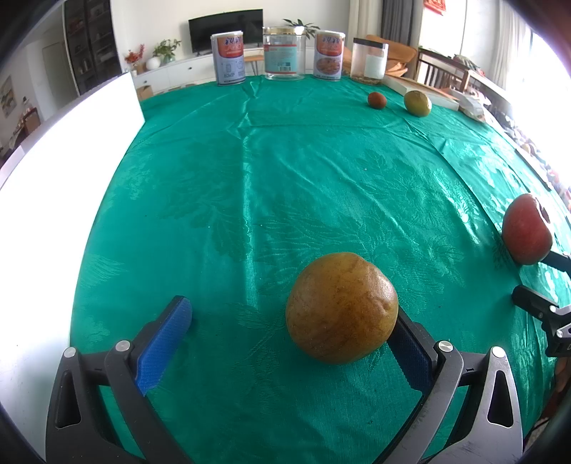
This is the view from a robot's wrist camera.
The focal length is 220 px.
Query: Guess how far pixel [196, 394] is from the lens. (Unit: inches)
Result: 3.3 inches
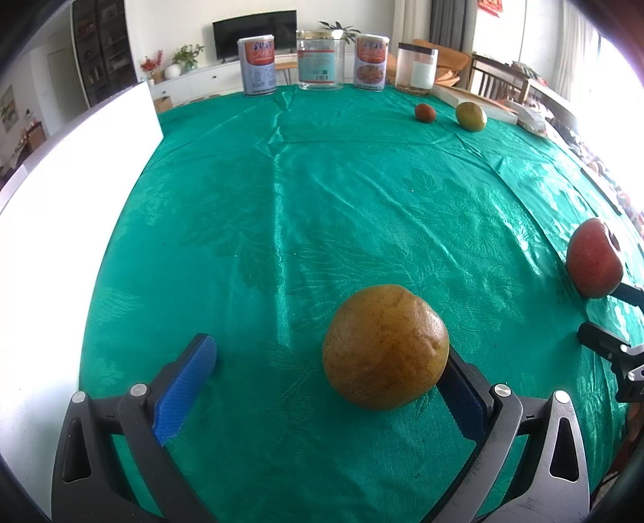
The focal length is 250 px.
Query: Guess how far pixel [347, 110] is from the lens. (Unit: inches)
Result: 11.9 inches
